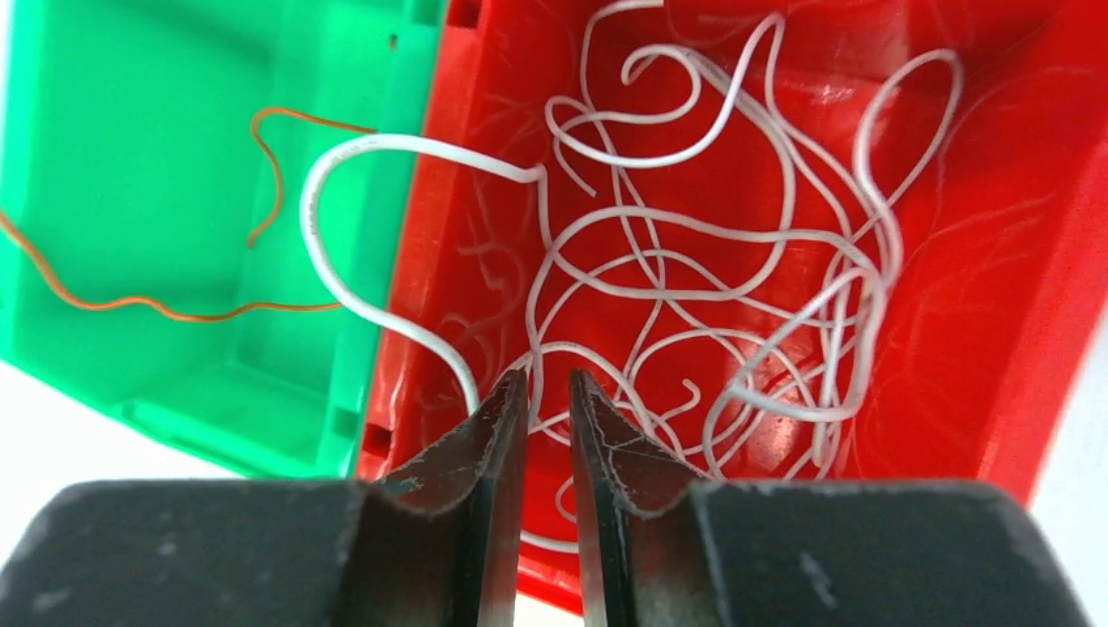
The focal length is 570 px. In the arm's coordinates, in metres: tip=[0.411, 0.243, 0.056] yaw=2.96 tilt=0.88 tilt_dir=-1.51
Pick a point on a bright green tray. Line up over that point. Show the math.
Bright green tray: pixel (136, 176)
Spot straight below the gripper: (580, 361)
Offset right in the picture: about -0.138 m
Offset up in the picture: about 0.061 m
Picture right, in the arm's axes = (cos(yaw), sin(yaw)) = (cos(2.96), sin(2.96)) = (-0.984, 0.181)
Picture up, in the arm's axes = (-sin(yaw), cos(yaw)) = (-0.181, -0.984)
Move = offset right * picture right + offset up * picture up = -0.138 * (-0.984, 0.181) + 0.061 * (-0.181, -0.984) = (0.125, -0.085) m
Target = tip + move = (0.411, 0.243) + (0.125, -0.085) = (0.536, 0.158) m
Distance to move = sqrt(0.125^2 + (-0.085)^2) = 0.151 m
Lined up before the move (within 0.02 m)? 0.151 >= 0.02, so no
